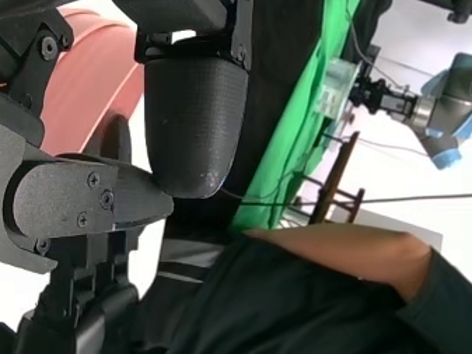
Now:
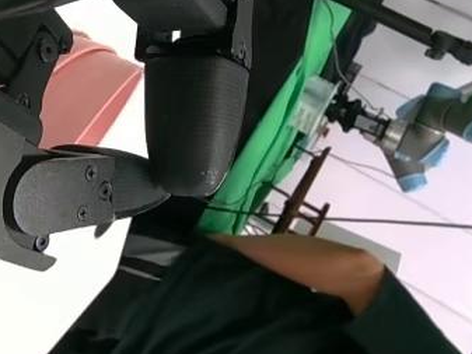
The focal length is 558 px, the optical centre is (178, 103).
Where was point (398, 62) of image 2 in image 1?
[417, 39]
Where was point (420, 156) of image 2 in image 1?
[452, 129]
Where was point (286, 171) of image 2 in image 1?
[316, 160]
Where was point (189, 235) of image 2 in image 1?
[226, 234]
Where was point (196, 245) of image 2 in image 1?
[234, 243]
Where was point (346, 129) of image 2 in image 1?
[373, 111]
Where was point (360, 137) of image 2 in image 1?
[388, 118]
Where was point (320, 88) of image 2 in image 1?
[341, 70]
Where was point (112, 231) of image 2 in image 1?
[146, 237]
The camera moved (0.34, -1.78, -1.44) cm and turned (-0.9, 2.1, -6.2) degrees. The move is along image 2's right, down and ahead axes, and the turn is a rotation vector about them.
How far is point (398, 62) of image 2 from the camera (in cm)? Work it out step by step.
Match in image 1: (417, 39)
Lens distortion: small
With the camera's turn undone = (417, 39) rotated by (0.9, -2.1, 6.2) degrees = (399, 56)
Disparity in y = 56 − 62 = -6 px, too small to triangulate
Depth by eye ≈ 191.5 cm
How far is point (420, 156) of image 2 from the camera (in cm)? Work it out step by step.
Match in image 1: (452, 129)
Lens distortion: small
With the camera's turn undone = (452, 129) rotated by (0.9, -2.1, 6.2) degrees = (423, 148)
Disparity in y = 148 − 156 = -8 px, too small to triangulate
Depth by eye ≈ 126.4 cm
